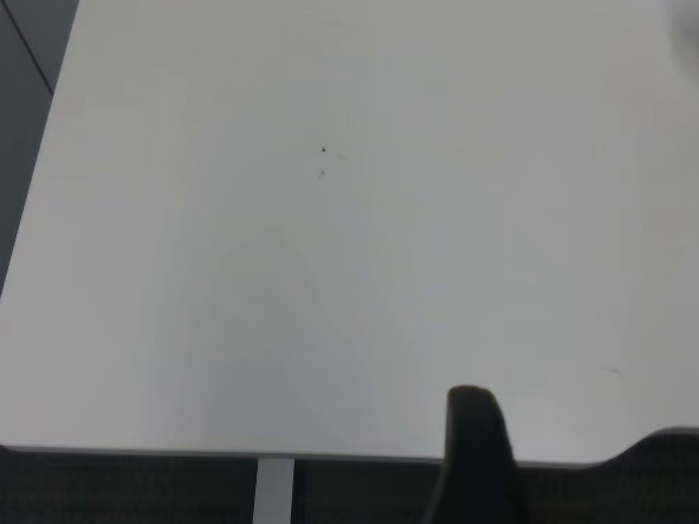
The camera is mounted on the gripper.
depth of point (418, 356)
Measure in centimeters. Answer in JSON. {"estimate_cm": 47.7}
Along the viewing direction, how far away is point (357, 299) in centimeters? Answer in JSON. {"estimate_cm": 49.7}
What's the range from the camera to point (606, 30) in centimeters? Answer in JSON. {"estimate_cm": 61.5}
Which is nearer in depth, point (182, 60) or point (302, 341)? Answer in JSON. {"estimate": "point (302, 341)"}
Range to point (389, 76) in centimeters? Answer in JSON. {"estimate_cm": 59.2}
From this vantage point, how far off is point (390, 78) in centimeters? Answer in JSON. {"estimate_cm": 59.1}
